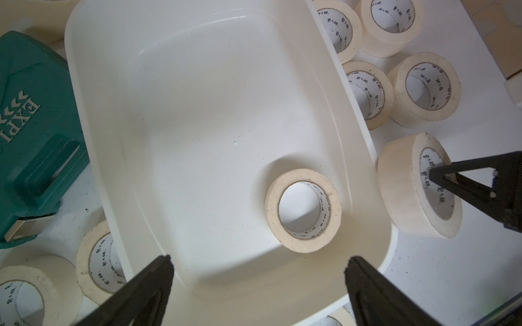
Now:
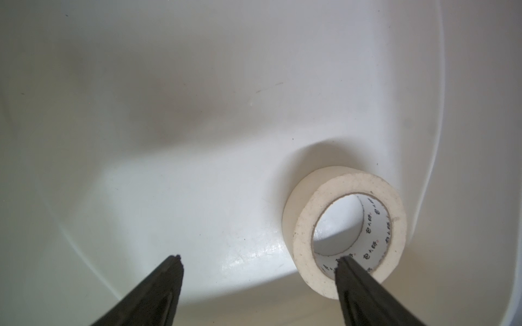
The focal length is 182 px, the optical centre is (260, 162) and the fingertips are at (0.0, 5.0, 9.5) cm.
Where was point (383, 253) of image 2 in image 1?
[328, 218]
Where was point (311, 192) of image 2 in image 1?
[273, 185]
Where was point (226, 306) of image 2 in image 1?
[236, 276]
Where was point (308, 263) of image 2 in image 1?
[279, 228]
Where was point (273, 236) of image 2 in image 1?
[260, 221]
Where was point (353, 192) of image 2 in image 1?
[298, 181]
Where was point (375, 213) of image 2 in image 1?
[321, 195]
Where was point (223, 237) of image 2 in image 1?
[228, 225]
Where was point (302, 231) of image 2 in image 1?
[271, 208]
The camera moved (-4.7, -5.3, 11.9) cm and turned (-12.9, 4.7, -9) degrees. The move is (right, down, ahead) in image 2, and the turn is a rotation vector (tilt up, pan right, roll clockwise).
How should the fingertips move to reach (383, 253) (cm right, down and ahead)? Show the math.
Same point in image 1: (328, 218)
Lens distortion: small
With the camera's turn undone = (328, 218) rotated by (12.9, -4.7, 9) degrees = (303, 183)
Shift in x = 303 - 383 = -80 px
Pixels from centre = 303 - 260 = 43 px
Depth = (focal length · move right - pixels from centre · move ahead) / shift = (182 · (-4.7) - 43 · 11.9) / (-80) = (-855.4 - 511.7) / (-80) = -1367.1 / (-80) = 17.1 cm
Right of the camera ≈ 11.6 cm
Down from the camera ≈ 8.1 cm
From the fingertips = (right, down, depth) - fingertips = (11.6, 8.1, 17.1) - (0.0, 5.0, 9.5) = (11.6, 3.1, 7.6) cm
Would closing now pinch that exact spot? no
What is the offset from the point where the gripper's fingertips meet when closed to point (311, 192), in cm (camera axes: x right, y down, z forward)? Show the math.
Same point in image 1: (273, 185)
Lens distortion: small
With the camera's turn undone = (273, 185) rotated by (12.9, -4.7, 9) degrees = (258, 145)
Shift in x = 258 - 311 = -53 px
Pixels from centre = 258 - 260 = -2 px
Depth = (focal length · move right - pixels from centre · move ahead) / shift = (182 · (-4.7) - (-2) · 11.9) / (-53) = (-855.4 - (-23.8)) / (-53) = -831.6 / (-53) = 15.7 cm
Right of the camera = (x - centre x) · depth / focal length = (311 - 260) · 15.7 / 182 = 4.4 cm
Down from the camera = (y - centre y) · depth / focal length = (192 - 162) · 15.7 / 182 = 2.6 cm
From the fingertips = (right, down, depth) - fingertips = (4.4, 2.6, 15.7) - (0.0, 5.0, 9.5) = (4.4, -2.4, 6.2) cm
Would closing now pinch that exact spot? no
